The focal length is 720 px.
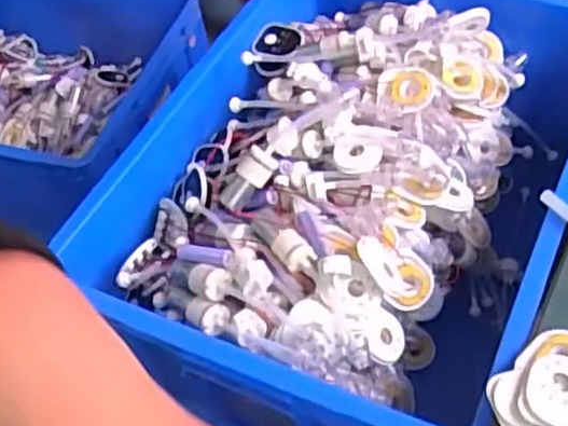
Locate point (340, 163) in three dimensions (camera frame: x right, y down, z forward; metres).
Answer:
(0.054, -0.048, 0.694)

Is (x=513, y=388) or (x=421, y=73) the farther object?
(x=421, y=73)

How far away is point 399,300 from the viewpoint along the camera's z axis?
672 millimetres

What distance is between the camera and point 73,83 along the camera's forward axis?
1.34 meters

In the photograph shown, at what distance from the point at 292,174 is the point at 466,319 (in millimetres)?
264

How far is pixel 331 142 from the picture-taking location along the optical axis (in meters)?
0.70

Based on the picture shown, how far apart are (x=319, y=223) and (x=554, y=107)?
396mm

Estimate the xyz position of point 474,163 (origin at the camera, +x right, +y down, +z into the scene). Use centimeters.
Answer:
(21.7, -5.6, 80.3)

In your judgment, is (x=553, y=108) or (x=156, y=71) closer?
(x=553, y=108)

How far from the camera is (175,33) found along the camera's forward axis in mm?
1233

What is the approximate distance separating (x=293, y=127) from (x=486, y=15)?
0.26 meters

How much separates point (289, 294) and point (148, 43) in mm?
868

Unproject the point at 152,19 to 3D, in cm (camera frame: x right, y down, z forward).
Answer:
(-23.6, -35.0, 133.3)

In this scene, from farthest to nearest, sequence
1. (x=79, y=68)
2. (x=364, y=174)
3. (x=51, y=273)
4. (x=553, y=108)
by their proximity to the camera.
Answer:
(x=79, y=68), (x=553, y=108), (x=364, y=174), (x=51, y=273)

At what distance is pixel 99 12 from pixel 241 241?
878mm

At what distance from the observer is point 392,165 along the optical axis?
26.57 inches

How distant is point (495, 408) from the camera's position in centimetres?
49.9

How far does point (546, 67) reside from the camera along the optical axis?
836 mm

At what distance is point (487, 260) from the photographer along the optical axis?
2.743 ft

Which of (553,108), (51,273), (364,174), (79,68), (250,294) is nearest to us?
(51,273)

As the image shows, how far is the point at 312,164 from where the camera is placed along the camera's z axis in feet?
2.32

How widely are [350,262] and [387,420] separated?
14.2cm
